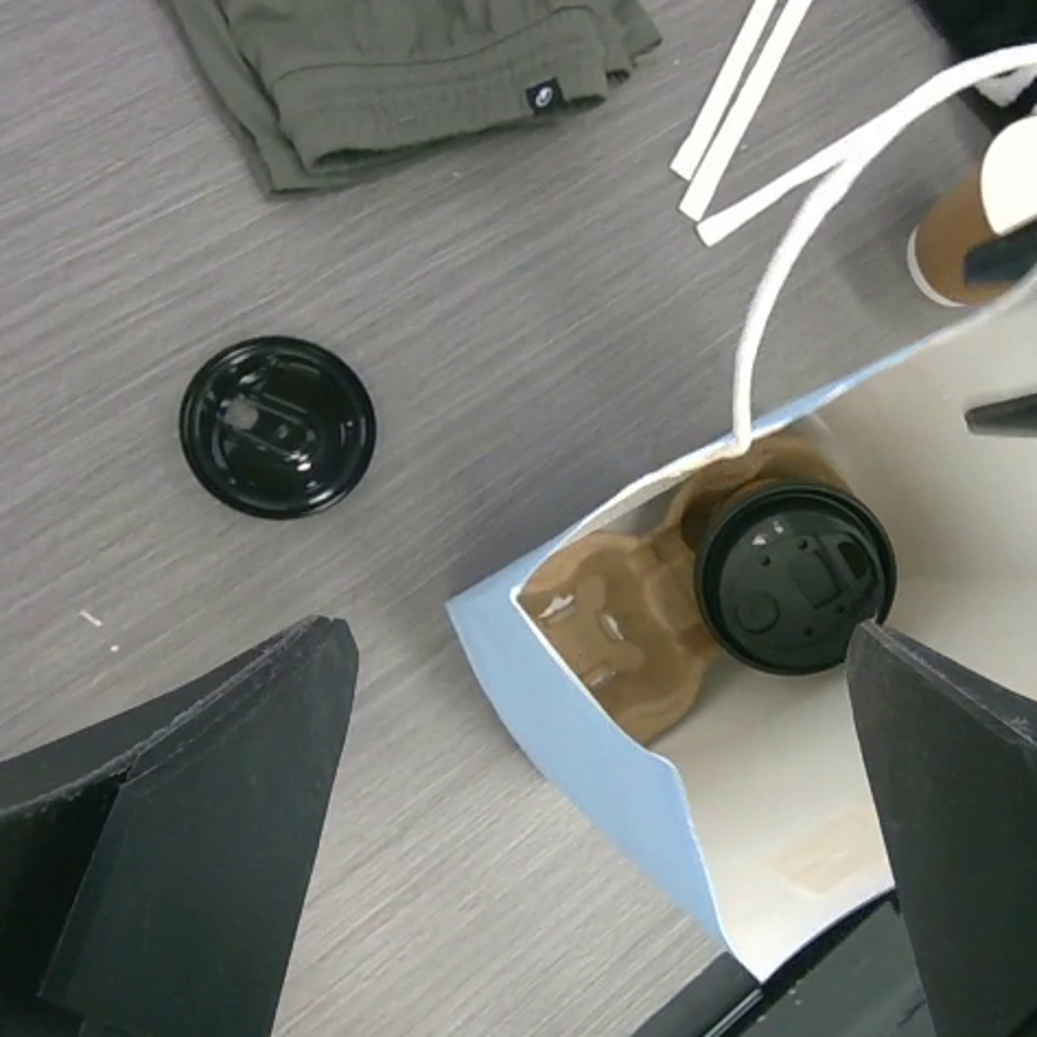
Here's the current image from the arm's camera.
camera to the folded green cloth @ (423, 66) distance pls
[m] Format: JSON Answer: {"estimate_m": 0.438}
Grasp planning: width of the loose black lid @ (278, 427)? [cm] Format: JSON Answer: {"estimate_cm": 8.8}
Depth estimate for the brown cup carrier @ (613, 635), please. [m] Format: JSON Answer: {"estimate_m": 0.465}
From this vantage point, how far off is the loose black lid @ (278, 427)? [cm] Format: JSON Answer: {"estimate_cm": 42.7}
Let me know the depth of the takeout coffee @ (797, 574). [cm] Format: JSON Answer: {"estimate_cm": 38.6}
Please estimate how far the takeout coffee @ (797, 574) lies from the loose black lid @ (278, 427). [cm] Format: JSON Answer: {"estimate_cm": 26.3}
